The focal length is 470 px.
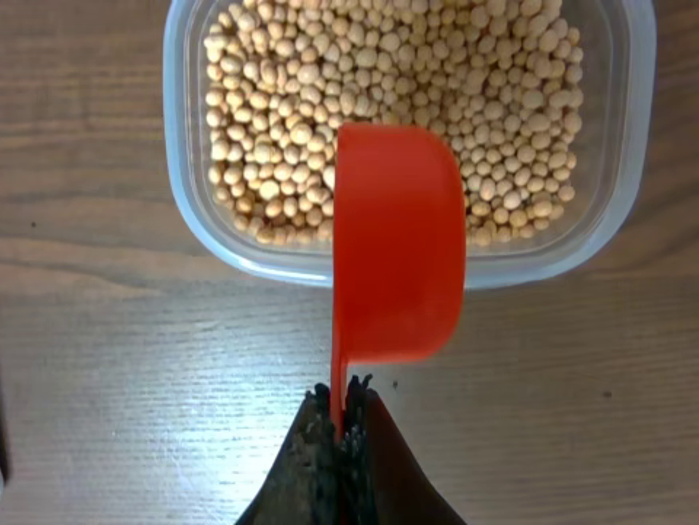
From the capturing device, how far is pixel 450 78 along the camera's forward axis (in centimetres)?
18.3

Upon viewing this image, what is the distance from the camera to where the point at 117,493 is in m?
0.26

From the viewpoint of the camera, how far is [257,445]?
25.5cm

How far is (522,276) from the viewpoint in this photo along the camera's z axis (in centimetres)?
16.9

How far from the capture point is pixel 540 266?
168 millimetres

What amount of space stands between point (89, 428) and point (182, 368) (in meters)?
0.06

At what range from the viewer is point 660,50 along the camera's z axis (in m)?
0.22

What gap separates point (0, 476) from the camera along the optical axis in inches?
9.85

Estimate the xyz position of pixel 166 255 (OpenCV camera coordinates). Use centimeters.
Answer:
(-9.3, -0.3, 23.5)

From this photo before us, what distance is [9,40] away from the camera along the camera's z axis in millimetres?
215

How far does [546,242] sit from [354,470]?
134 millimetres

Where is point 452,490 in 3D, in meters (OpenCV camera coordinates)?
(0.056, 0.125, 0.262)

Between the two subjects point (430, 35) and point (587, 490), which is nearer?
point (430, 35)

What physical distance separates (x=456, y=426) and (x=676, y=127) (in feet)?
0.60

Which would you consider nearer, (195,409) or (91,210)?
(91,210)

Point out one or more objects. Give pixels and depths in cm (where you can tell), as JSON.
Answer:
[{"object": "red scoop", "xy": [398, 250], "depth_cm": 9.1}, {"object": "wooden table", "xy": [128, 394], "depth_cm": 24.8}, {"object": "clear plastic tub", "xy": [181, 174]}, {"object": "tan beans", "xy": [302, 101], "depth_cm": 17.4}]

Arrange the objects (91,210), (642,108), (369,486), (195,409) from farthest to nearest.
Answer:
1. (195,409)
2. (91,210)
3. (642,108)
4. (369,486)

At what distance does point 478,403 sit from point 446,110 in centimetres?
15.3
